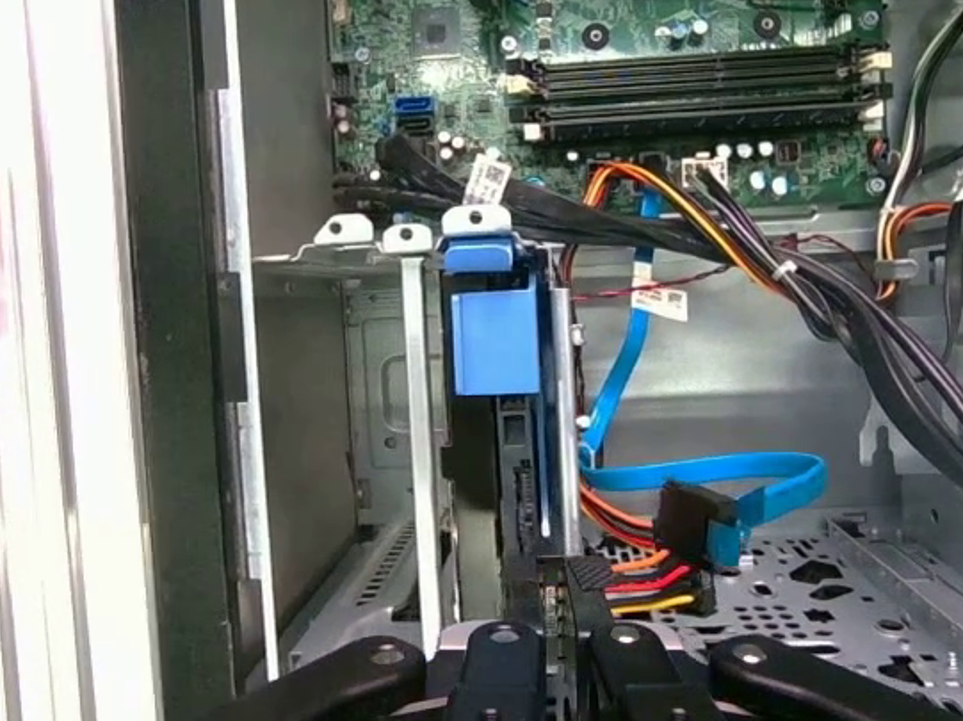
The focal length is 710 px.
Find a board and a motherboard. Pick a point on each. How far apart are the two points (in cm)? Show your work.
Board: pixel (410, 38), depth ≈ 31.8 cm
Motherboard: pixel (568, 25), depth ≈ 31.5 cm
Difference across the image ≈ 7.1 cm
Depth difference = 31.8 - 31.5 = 0.3 cm
Distance = √(difference across the image² + depth difference²) = √(7.1² + 0.3²) = 7.1 cm
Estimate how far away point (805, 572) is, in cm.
28.5
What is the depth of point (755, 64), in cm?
30.5
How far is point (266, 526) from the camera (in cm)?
17.5
